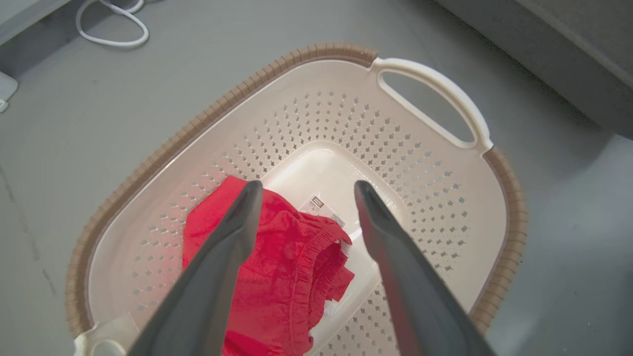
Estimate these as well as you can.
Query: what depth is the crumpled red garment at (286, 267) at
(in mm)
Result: About 222 millimeters
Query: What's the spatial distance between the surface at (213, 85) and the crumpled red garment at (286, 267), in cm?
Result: About 28.5 centimeters
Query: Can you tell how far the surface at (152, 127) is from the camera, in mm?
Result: About 339 millimeters
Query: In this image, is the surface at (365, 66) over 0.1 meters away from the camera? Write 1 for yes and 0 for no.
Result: 1
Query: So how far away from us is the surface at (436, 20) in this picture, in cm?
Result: About 41.0 centimeters
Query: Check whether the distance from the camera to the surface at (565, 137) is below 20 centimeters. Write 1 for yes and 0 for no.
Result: 0
